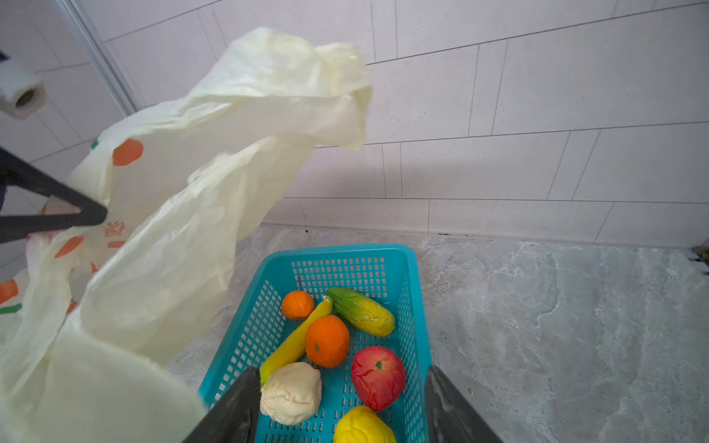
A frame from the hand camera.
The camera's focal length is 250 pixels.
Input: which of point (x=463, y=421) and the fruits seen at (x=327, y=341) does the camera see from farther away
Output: Comparing how far point (x=463, y=421) and the fruits seen at (x=327, y=341) are from the camera, the farther is the fruits seen at (x=327, y=341).
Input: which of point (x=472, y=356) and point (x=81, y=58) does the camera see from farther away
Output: Comparing how far point (x=472, y=356) and point (x=81, y=58) are from the camera, the farther is point (x=81, y=58).
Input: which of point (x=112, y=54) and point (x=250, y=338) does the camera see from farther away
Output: Comparing how far point (x=112, y=54) and point (x=250, y=338) are from the camera, the farther is point (x=112, y=54).
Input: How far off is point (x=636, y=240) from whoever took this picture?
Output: The depth of point (x=636, y=240) is 46.4 cm.
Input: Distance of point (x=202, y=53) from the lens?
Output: Point (x=202, y=53) sits 52.5 cm from the camera.
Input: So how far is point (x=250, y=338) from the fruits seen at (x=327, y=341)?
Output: Straight-line distance, point (x=250, y=338) to the fruits seen at (x=327, y=341): 11.5 cm.
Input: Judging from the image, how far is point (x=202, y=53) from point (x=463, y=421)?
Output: A straight line from point (x=202, y=53) to point (x=463, y=421) would be 69.5 cm long.
